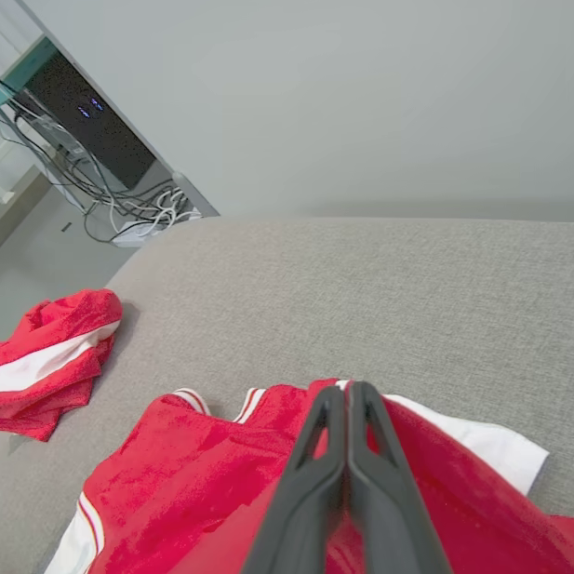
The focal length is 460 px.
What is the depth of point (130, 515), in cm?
30.4
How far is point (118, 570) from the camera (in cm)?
26.6
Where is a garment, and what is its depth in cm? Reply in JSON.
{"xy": [29, 380], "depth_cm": 42.5}
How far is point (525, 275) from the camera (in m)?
0.329
